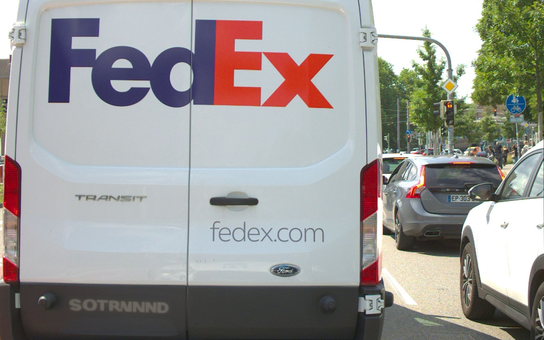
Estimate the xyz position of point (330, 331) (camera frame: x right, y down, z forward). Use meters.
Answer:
(0.29, 0.79, 4.70)

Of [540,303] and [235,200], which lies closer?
[235,200]

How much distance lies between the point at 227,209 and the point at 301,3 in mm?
1079

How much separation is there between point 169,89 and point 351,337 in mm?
1500

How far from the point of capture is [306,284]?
4.71m

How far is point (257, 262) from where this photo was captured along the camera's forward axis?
4.74m

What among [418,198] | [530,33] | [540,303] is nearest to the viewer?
[540,303]

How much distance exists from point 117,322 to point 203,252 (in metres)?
0.55

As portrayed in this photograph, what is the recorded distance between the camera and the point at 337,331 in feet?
15.5

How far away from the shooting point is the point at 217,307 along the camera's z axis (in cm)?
473

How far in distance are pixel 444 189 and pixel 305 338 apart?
978 cm

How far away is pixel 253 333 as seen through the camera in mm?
4722

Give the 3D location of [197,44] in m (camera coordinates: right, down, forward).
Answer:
(-0.36, -0.60, 4.84)

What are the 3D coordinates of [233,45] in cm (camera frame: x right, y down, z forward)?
(-18, -60, 485)

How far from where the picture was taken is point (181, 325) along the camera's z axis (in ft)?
15.5

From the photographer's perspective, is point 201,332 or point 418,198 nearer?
point 201,332

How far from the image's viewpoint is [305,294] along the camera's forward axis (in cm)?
471

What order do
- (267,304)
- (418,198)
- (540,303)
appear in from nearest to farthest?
1. (267,304)
2. (540,303)
3. (418,198)

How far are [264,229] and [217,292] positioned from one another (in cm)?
38

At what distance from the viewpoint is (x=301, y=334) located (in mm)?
4677

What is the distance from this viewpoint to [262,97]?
4781 mm

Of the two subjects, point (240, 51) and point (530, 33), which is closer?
point (240, 51)

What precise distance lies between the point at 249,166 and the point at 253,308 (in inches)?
27.0
